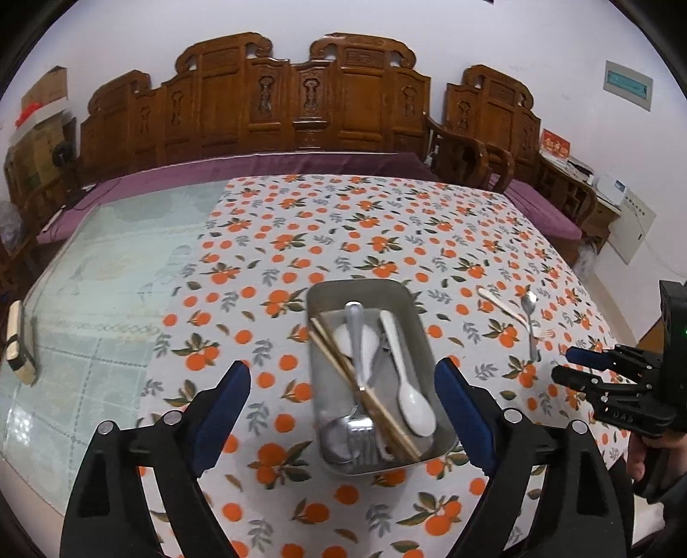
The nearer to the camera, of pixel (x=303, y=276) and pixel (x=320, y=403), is pixel (x=320, y=403).
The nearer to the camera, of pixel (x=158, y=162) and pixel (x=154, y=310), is pixel (x=154, y=310).
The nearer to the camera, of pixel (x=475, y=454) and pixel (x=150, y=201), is pixel (x=475, y=454).
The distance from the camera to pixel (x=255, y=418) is 23.9 cm.
